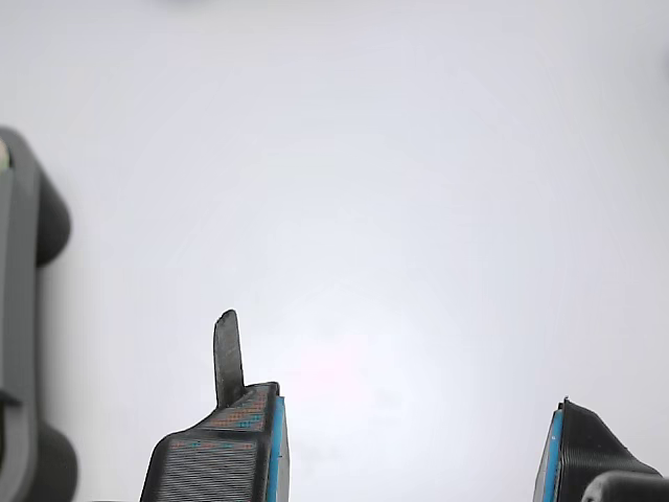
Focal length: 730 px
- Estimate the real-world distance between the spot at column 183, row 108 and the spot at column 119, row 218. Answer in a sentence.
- The Euclidean distance from the spot at column 183, row 108 to the spot at column 119, row 218 measures 6.7 cm.
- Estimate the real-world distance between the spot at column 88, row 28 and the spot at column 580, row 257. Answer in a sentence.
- The Euclidean distance from the spot at column 88, row 28 to the spot at column 580, row 257 measures 30.1 cm.
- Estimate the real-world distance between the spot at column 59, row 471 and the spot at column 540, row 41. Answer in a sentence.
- The Euclidean distance from the spot at column 59, row 471 to the spot at column 540, row 41 measures 32.2 cm.
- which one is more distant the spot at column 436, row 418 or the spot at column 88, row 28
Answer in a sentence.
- Of the spot at column 436, row 418 and the spot at column 88, row 28, the more distant from the viewpoint is the spot at column 88, row 28.
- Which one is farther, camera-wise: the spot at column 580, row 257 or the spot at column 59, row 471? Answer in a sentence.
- In terms of distance to the camera, between the spot at column 580, row 257 and the spot at column 59, row 471 the larger belongs to the spot at column 580, row 257.
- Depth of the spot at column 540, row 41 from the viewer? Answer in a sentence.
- The spot at column 540, row 41 appears at a camera distance of 36.5 cm.
